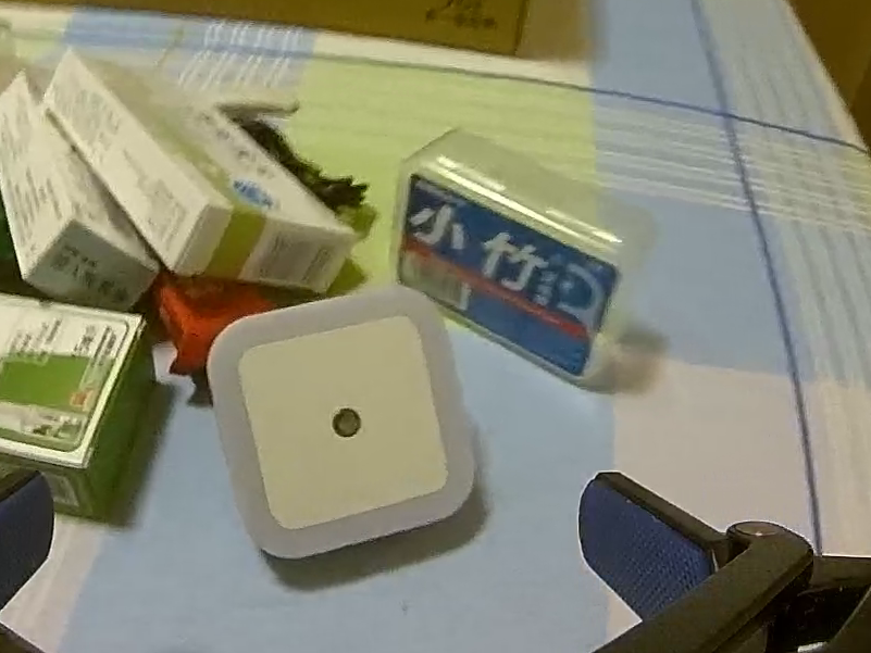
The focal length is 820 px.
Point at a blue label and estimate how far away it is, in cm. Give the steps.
Position in the image: (514, 272)
Opposite edges: (401, 231), (601, 324)
Span in pixels = √((601 − 401)² + (324 − 231)²) = 221 px
Physical span ≈ 7.3 cm
Depth = focal length × physical span / span in pixels = 820 × 7.3 / 221 = 27.1 cm
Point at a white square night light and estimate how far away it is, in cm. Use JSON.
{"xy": [346, 424], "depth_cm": 20.7}
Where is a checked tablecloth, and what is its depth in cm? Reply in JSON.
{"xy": [699, 206], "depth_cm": 32.9}
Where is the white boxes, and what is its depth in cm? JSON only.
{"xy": [145, 174], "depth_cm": 25.5}
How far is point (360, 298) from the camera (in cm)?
21.1
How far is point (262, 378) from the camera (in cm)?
20.4
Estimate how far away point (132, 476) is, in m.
0.24
